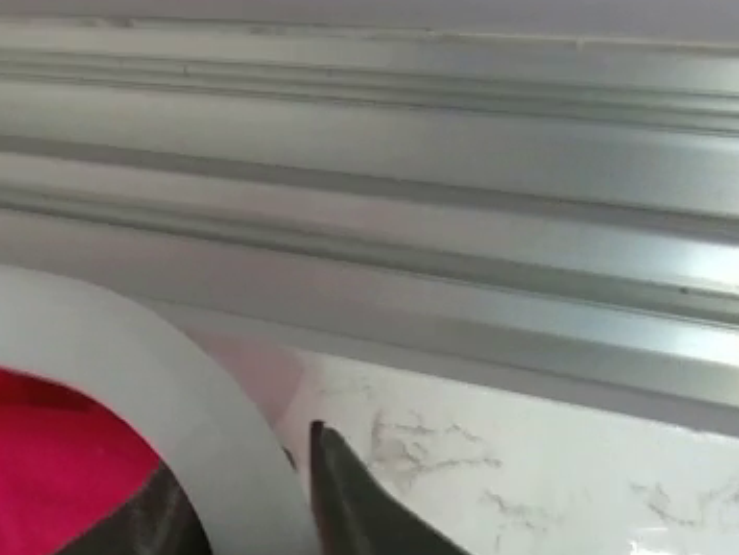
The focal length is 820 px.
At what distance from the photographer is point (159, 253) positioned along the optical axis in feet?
0.72

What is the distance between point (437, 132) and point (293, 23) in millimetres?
43

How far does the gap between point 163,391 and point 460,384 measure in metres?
0.11

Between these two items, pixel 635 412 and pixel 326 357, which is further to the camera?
pixel 326 357

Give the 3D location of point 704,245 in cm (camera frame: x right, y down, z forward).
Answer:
(6.7, -0.6, 17.4)

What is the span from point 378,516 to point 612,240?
0.10 meters

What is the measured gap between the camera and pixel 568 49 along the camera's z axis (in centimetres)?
17.3

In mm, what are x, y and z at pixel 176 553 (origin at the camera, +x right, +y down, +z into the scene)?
(-22, 31, 88)

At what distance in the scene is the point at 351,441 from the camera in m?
0.21

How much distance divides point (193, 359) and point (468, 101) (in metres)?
0.11

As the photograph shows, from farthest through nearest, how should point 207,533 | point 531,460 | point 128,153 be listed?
1. point 128,153
2. point 531,460
3. point 207,533

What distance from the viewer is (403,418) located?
0.20 meters

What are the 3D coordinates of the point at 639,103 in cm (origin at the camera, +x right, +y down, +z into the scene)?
(5.3, -3.4, 17.2)

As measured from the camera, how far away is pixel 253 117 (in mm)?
202

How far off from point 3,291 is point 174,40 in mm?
122

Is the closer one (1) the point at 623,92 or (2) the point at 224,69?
(1) the point at 623,92

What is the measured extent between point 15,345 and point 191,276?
118 mm

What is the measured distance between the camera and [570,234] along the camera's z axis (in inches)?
7.13

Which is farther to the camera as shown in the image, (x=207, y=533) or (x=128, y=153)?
(x=128, y=153)

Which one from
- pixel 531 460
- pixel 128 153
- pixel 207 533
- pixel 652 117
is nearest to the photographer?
pixel 207 533

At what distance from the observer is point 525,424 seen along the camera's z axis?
7.53 inches

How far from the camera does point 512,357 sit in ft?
0.62

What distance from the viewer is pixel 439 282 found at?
0.629ft
